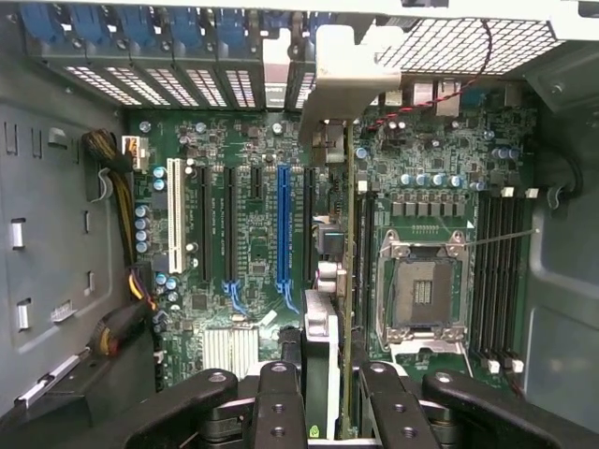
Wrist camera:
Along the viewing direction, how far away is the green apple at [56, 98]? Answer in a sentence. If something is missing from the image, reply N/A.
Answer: N/A
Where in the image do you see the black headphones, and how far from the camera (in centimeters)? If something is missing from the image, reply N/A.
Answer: N/A
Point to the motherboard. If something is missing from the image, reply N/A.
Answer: [234, 281]
